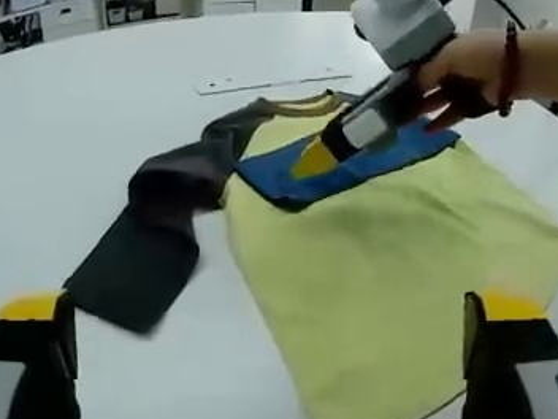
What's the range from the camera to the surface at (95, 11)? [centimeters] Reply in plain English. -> 170.9 cm, roughly.
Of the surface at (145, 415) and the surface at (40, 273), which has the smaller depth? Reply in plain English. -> The surface at (145, 415) is nearer the lens.
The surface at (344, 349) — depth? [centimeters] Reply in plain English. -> 21.6 cm, roughly.
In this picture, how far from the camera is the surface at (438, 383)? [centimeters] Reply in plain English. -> Close to 19.1 cm.
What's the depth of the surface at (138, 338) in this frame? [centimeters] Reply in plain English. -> 21.4 cm.
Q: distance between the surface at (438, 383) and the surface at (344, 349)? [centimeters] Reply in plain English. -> 7.3 cm
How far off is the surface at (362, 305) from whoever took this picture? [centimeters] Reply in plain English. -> The depth is 24.2 cm.
